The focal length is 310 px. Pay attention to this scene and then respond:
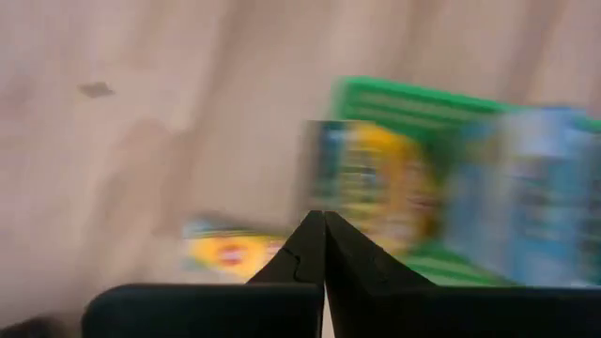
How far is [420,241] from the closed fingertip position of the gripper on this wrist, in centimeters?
11.8

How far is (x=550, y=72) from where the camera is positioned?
219 millimetres

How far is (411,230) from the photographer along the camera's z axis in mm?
198

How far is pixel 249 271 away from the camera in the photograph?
206 millimetres

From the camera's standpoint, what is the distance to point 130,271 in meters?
0.229

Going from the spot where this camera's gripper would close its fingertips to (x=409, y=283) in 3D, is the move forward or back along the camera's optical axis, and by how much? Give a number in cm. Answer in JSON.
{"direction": "back", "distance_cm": 5.0}

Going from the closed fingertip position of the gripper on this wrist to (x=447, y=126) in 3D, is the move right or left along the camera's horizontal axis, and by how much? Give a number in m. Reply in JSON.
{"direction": "right", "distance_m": 0.081}

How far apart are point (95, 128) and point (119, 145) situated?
23mm

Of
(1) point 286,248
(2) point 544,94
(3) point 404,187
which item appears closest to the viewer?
(1) point 286,248

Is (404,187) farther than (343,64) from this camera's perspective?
No

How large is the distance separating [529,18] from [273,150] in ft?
0.688

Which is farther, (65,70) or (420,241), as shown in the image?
(65,70)

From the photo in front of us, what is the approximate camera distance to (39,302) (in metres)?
0.231

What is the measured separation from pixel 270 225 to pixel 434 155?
0.408ft

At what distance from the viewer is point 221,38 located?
0.225 metres

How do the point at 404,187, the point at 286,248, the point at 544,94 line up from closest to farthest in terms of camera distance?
the point at 286,248 < the point at 404,187 < the point at 544,94

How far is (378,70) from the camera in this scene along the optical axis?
0.730ft

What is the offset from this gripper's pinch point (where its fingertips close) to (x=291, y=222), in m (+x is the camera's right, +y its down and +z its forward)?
(-0.016, 0.020, 0.116)

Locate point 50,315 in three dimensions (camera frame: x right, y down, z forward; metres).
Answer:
(-0.191, 0.111, 0.231)

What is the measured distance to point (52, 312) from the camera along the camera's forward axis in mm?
231

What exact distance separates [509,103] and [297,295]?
0.819ft

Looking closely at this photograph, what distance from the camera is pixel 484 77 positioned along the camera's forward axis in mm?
220

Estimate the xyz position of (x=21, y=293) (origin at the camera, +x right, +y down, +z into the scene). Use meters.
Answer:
(-0.213, 0.094, 0.232)

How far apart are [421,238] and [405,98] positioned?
0.303ft

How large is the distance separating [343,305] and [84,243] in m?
0.233

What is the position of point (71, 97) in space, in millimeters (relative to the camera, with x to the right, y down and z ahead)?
(-172, -56, 228)
